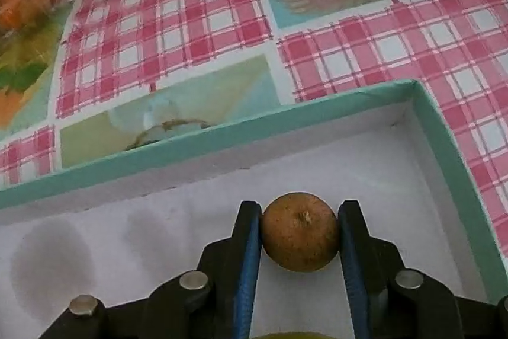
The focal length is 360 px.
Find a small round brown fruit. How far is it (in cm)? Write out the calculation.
Position in the image: (298, 223)
Edge pixels: (299, 192), (299, 271)
Apparent span = 271 - 192 = 79 px
True span ≈ 2.5 cm
Depth = focal length * true span / apparent span = 360 * 2.5 / 79 = 11.4 cm
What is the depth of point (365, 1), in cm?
16.6
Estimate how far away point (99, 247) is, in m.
0.132
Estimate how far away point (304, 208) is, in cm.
10.9
